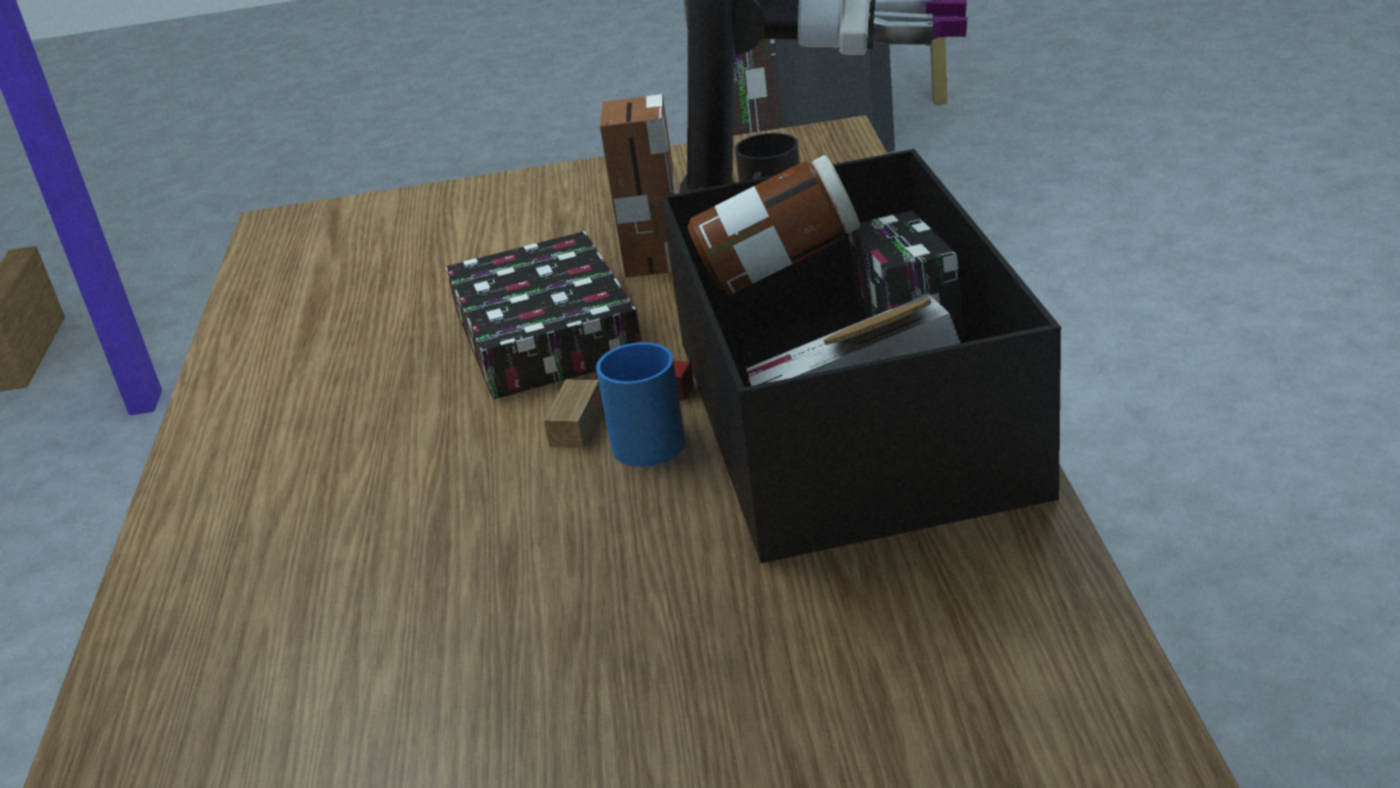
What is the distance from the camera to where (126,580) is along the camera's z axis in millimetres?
1310

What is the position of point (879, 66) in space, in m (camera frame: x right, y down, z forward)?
(0.455, -0.830, 3.729)

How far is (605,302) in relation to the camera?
1515 millimetres

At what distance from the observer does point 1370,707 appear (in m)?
2.066

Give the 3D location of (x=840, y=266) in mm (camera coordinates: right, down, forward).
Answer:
(145, -132, 1523)

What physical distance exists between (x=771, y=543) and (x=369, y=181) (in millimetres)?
3145

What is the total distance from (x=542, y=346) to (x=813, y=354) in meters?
0.330

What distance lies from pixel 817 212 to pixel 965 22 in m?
0.289

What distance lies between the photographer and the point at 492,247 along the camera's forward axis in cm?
179.4

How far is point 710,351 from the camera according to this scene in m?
1.279

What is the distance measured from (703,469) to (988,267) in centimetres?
31.3

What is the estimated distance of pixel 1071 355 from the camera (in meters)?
2.925

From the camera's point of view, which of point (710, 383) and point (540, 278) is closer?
point (710, 383)

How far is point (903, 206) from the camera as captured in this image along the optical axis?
150.1 centimetres

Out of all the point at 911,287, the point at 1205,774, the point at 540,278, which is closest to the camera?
the point at 1205,774

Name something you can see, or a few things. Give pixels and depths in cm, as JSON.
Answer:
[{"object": "jar", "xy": [773, 225], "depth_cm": 134.3}]

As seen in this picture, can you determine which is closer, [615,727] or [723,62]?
[615,727]

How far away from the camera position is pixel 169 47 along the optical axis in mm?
5420
